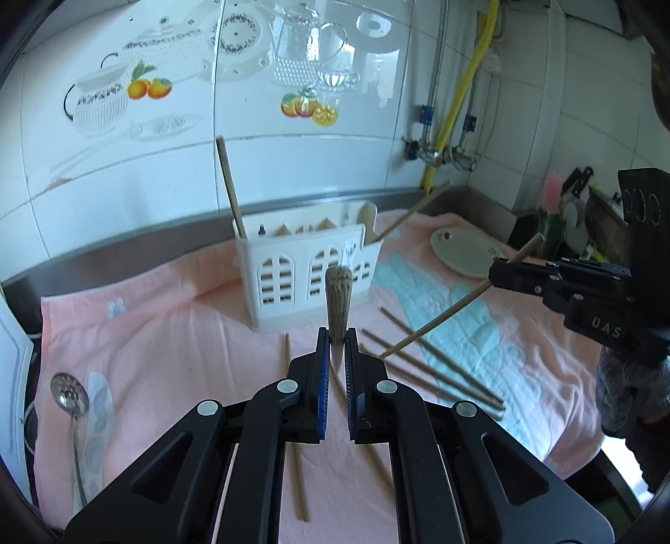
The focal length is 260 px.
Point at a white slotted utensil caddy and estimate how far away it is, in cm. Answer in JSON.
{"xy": [289, 248], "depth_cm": 27.3}
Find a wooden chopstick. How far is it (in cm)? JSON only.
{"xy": [426, 344], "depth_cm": 34.0}
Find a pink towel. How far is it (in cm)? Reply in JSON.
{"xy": [168, 335], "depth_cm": 29.3}
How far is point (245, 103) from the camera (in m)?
0.288
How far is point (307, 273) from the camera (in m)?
0.308
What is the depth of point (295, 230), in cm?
33.5
